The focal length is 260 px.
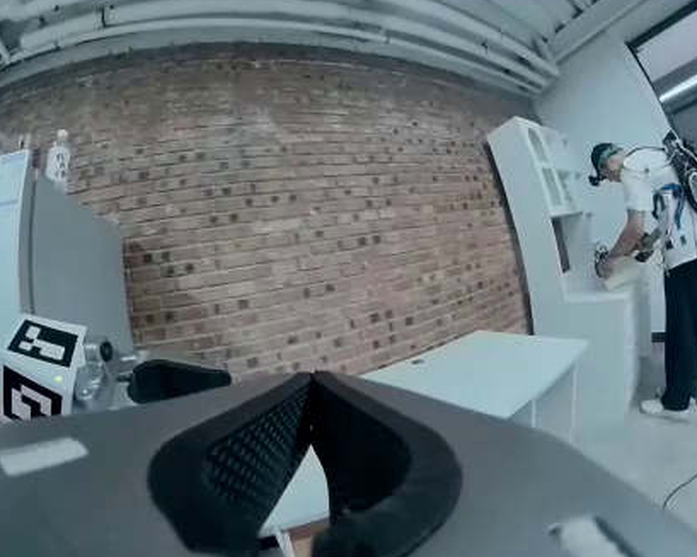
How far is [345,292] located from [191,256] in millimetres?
644

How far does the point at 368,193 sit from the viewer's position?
118.6 cm

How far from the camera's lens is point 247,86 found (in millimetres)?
981

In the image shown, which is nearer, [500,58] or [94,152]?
[94,152]

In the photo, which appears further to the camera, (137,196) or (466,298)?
(466,298)

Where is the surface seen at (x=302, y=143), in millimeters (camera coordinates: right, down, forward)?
(-203, -620, 1071)

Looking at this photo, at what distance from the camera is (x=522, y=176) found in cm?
136.7

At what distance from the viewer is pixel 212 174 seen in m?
0.910

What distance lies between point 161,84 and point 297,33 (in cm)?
83.3

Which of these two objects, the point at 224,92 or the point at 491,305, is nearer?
the point at 224,92

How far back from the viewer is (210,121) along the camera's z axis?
35.81 inches

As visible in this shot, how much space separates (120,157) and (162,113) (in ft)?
0.923

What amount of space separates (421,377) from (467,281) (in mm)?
657

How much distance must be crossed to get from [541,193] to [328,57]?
4.825ft

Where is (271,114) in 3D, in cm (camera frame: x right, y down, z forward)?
(-34.6, -76.5, 102.0)

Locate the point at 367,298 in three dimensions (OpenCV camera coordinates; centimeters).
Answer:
(8.4, 9.1, 114.6)

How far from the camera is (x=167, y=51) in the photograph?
820 mm

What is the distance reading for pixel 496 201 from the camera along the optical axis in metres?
1.551

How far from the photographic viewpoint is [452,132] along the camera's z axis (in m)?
1.458

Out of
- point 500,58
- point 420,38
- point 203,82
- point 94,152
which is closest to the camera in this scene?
point 94,152

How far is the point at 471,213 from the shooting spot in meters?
1.444

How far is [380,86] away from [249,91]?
77.6cm

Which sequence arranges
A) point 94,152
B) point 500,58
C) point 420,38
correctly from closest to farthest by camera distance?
1. point 94,152
2. point 420,38
3. point 500,58
